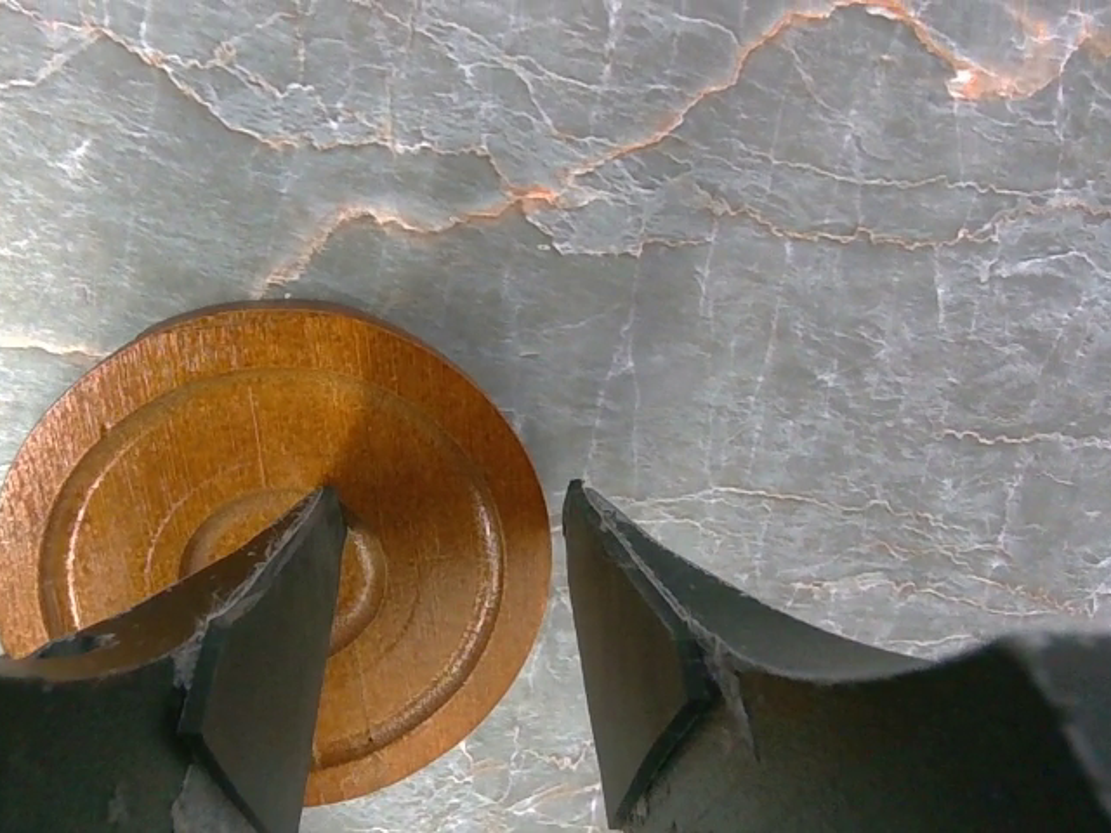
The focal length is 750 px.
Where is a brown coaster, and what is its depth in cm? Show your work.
Location: (266, 400)
Edge pixels: (48, 413), (527, 654)
Size in the image = sqrt((527 - 48)^2 + (654 - 413)^2) = 536 px
Physical size ≈ 10.6 cm
Depth = focal length * physical size / size in the image = 750 * 10.6 / 536 = 14.8 cm
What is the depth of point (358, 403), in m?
0.143
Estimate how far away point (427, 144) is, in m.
0.142
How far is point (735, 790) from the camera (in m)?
0.061
